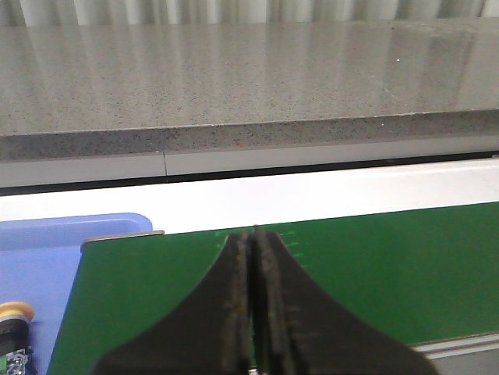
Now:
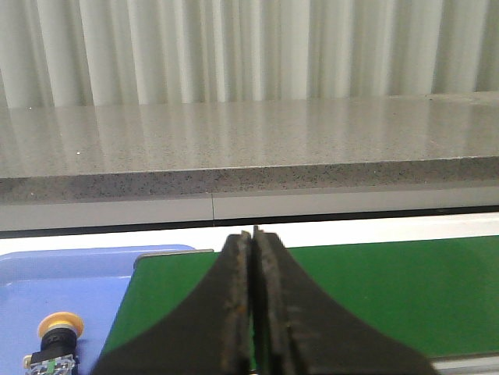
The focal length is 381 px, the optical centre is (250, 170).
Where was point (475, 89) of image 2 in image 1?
[438, 14]
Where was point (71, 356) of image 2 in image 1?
[23, 351]
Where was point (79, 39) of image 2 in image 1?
out of view
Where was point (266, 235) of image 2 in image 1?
on the gripper
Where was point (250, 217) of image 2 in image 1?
[202, 172]
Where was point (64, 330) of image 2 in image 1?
[14, 321]
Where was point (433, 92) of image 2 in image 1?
[396, 17]
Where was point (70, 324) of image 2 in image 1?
[20, 313]
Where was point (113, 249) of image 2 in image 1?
[59, 220]
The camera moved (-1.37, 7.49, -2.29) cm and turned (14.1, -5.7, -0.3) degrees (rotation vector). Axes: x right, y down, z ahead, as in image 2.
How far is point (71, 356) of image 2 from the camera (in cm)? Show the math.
In image 1: (23, 351)
Lens distortion: small
With the camera's turn undone = (23, 351) rotated by (-14.1, 5.7, 0.3) degrees = (39, 467)
Shift in y = 467 - 356 = 111 px
Pixels from centre = 467 - 170 = 297 px
Depth = (focal length * move down - pixels from centre * move ahead) / shift = (381 * 7.49 - 297 * (-2.29)) / 111 = (2853.69 - (-680.13)) / 111 = 3533.82 / 111 = 31.8 cm
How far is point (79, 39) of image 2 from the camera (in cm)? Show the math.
In image 1: out of view, so can't triangulate
Depth: about 105.6 cm
